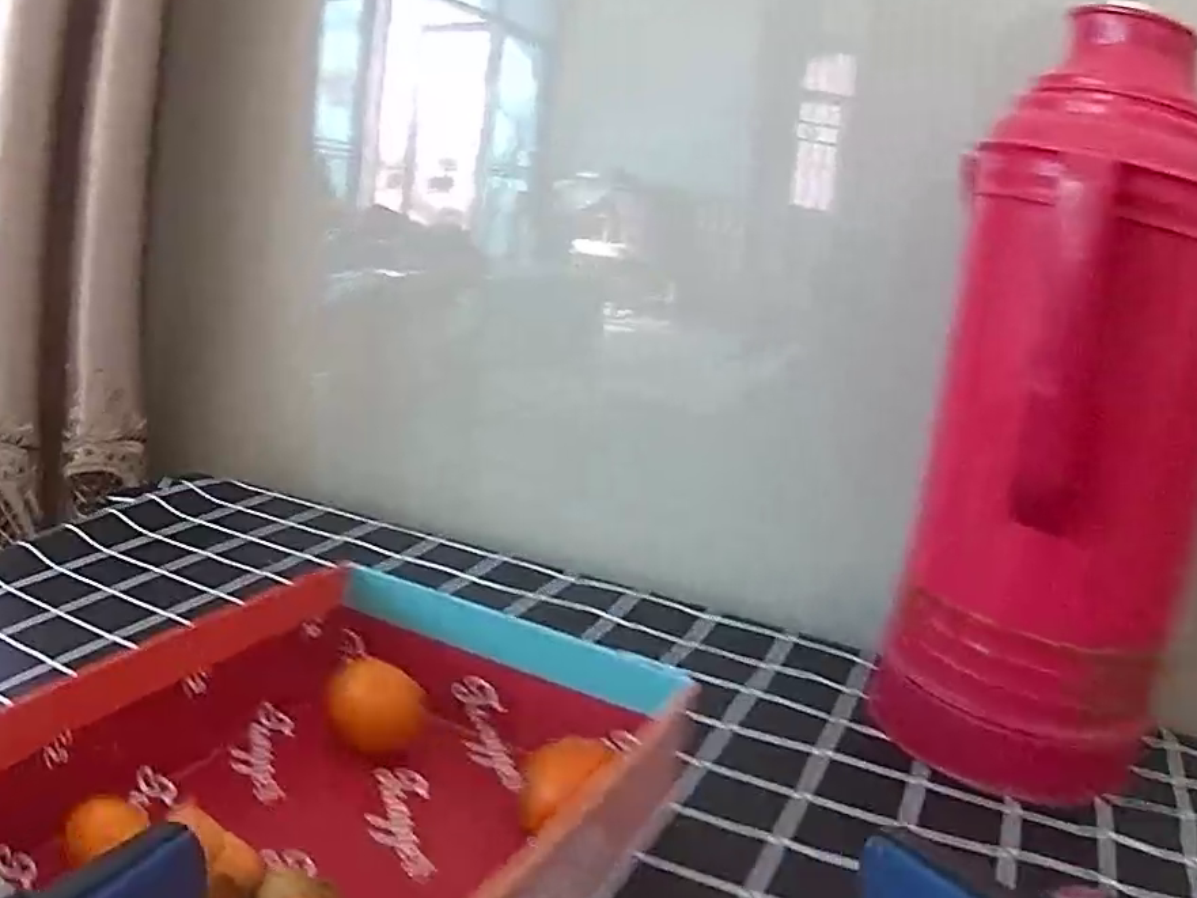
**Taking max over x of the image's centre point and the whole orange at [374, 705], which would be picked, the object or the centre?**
the centre

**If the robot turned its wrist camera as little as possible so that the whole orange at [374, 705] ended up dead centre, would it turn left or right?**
left

